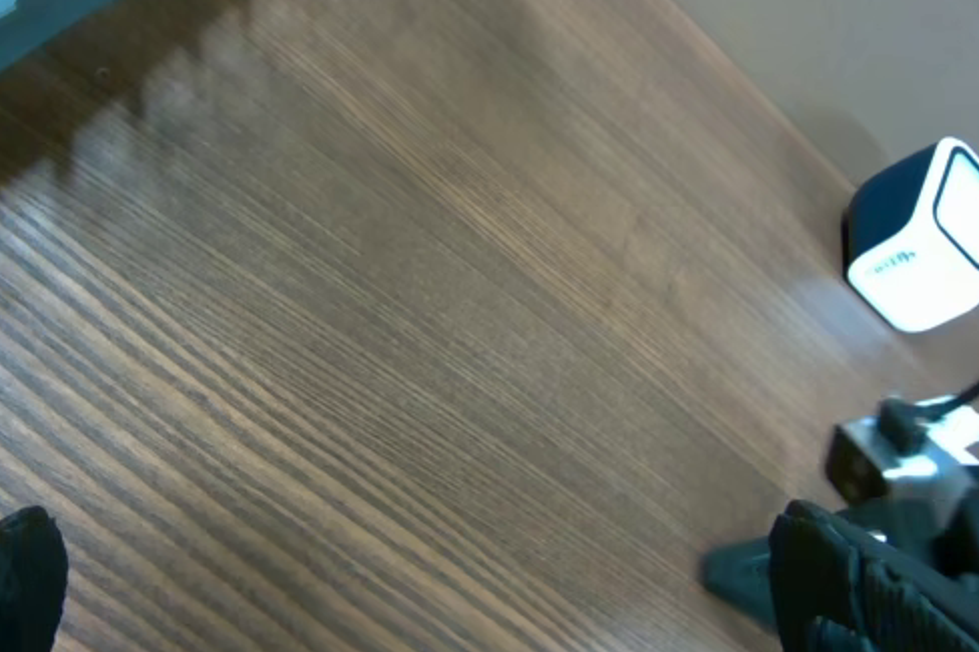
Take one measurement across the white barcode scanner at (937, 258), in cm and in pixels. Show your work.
True size ≈ 12.3 cm
Edges: (892, 167), (965, 312)
Size in the image = √((965 - 892)² + (312 - 167)²) = 162 px
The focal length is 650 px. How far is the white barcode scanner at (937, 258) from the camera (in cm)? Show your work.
Depth = focal length · true size / size in the image = 650 · 12.3 / 162 = 49.4 cm
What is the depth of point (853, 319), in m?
0.473
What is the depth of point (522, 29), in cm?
39.2
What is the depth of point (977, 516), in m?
0.235
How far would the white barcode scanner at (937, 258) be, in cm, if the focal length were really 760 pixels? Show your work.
Depth = focal length · true size / size in the image = 760 · 12.3 / 162 = 57.7 cm
